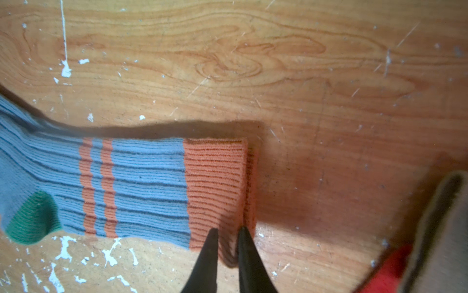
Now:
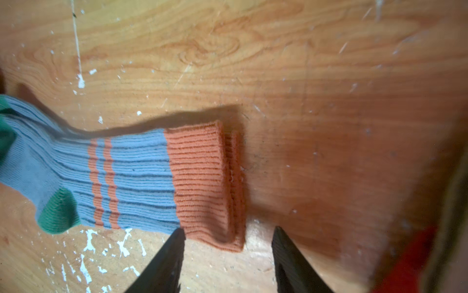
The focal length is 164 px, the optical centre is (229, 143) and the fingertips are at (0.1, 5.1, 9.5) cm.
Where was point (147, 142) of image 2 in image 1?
[161, 150]
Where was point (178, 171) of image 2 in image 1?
[194, 183]
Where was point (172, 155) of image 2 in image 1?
[189, 165]
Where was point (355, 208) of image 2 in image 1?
[348, 228]
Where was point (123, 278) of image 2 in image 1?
[107, 288]
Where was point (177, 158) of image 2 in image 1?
[195, 169]
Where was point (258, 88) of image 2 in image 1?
[276, 114]
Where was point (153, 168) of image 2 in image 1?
[165, 177]
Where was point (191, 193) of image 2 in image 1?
[205, 207]
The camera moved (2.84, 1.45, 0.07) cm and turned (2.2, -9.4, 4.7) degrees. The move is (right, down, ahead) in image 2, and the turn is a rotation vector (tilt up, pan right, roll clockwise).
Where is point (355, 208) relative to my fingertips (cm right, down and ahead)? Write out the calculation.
Same point in image 1: (348, 228)
Lens distortion: small
With the camera's turn undone = (348, 228) rotated by (-2.2, 9.4, -4.7) degrees = (407, 237)
Shift in x = 407 − 355 = 52 px
Pixels from centre = 407 − 229 = 178 px
Depth = (focal length × move right − pixels from centre × move ahead) / shift = (164 × 2.84 − 178 × 0.07) / 52 = (465.76 − 12.46) / 52 = 453.3 / 52 = 8.7 cm
Right of the camera ≈ 6.7 cm
Down from the camera ≈ 3.2 cm
From the fingertips = (right, down, depth) − fingertips = (6.7, 3.2, 8.7) − (0.1, 5.1, 9.5) = (6.6, -1.9, -0.8) cm
If I closed now, would that point be between the fingertips? no
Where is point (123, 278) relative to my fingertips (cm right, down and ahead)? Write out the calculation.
Same point in image 1: (107, 288)
Lens distortion: small
With the camera's turn undone = (107, 288) rotated by (-2.2, 9.4, -4.7) degrees = (152, 293)
Shift in x = 152 − 123 = 29 px
Pixels from centre = 152 − 229 = -77 px
Depth = (focal length × move right − pixels from centre × move ahead) / shift = (164 × 2.84 − (-77) × 0.07) / 29 = (465.76 − (-5.39)) / 29 = 471.15 / 29 = 16.2 cm
Right of the camera ≈ -10.4 cm
Down from the camera ≈ 12.5 cm
From the fingertips = (right, down, depth) − fingertips = (-10.4, 12.5, 16.2) − (0.1, 5.1, 9.5) = (-10.5, 7.4, 6.7) cm
If I closed now, would that point be between the fingertips? no
